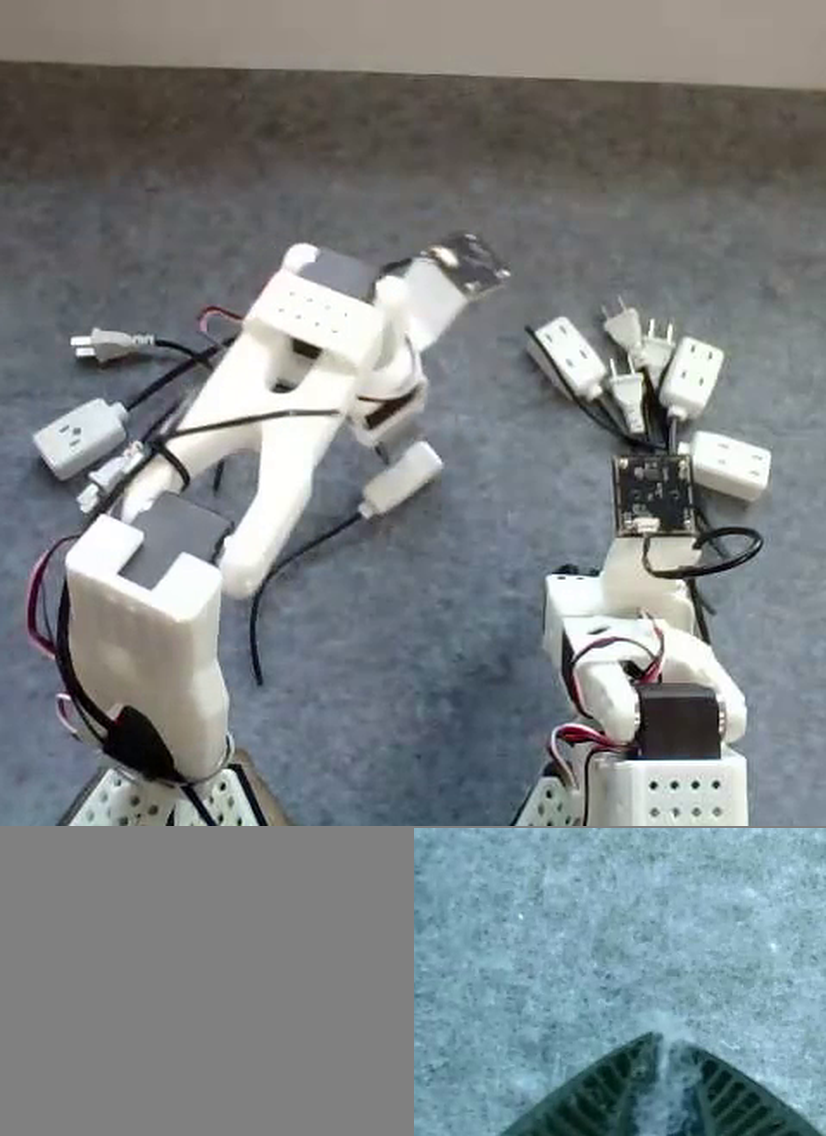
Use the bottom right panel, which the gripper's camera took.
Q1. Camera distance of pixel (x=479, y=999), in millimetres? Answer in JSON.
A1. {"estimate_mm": 154}

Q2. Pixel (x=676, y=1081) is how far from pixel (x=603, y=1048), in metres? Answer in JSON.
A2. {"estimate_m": 0.031}

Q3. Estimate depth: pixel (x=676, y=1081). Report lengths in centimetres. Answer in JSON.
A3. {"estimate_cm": 12.2}

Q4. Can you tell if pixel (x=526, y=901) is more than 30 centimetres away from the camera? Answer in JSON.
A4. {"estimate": false}

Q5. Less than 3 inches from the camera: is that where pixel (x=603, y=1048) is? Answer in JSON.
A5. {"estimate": false}

